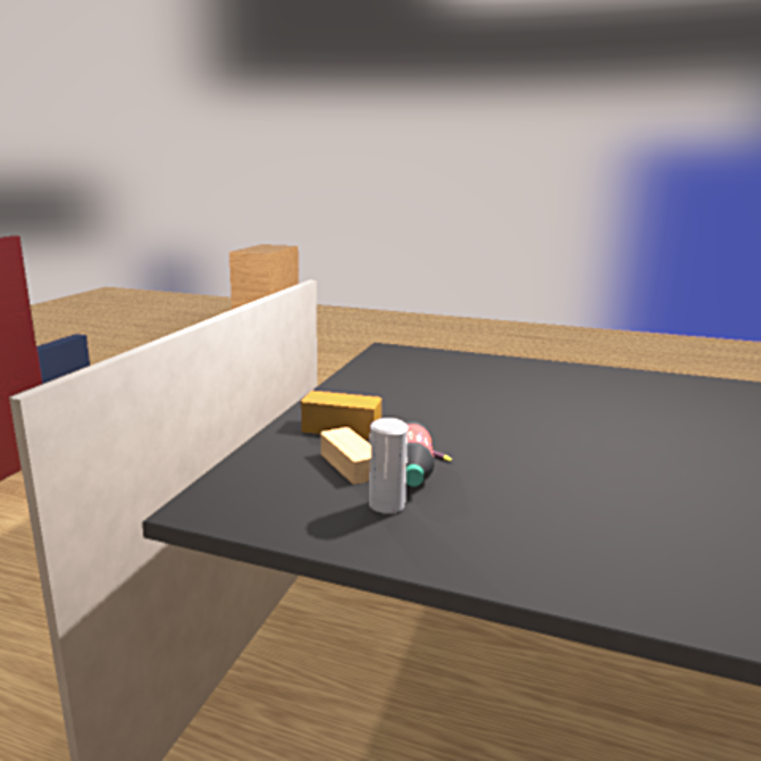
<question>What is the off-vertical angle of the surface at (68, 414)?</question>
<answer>Approx. 0°.</answer>
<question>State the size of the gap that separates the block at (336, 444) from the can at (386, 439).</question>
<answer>Approx. 6 centimetres.</answer>
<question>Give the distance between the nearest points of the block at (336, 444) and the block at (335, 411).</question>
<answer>Approx. 5 centimetres.</answer>
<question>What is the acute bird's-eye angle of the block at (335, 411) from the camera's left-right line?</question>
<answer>Approx. 12°.</answer>
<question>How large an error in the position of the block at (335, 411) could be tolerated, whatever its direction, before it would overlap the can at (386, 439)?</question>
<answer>Approx. 22 centimetres.</answer>
